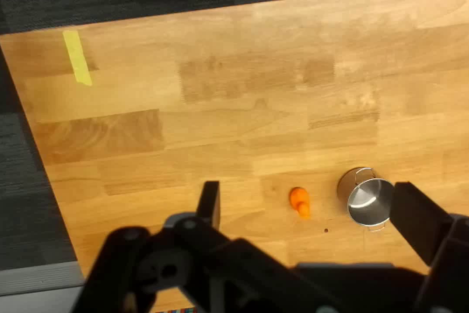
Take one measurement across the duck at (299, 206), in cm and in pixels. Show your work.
True span ≈ 5.8 cm
Edge pixels: (298, 187), (301, 217)
Apparent span = √((301 - 298)² + (217 - 187)²) = 30 px
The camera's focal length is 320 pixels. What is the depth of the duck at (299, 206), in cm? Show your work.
Depth = focal length × true span / apparent span = 320 × 5.8 / 30 = 61.9 cm
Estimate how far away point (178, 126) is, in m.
0.578
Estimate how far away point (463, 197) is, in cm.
65.2
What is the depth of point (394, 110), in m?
0.586
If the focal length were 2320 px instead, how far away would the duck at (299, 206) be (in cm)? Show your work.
Depth = focal length × true span / apparent span = 2320 × 5.8 / 30 = 448.5 cm
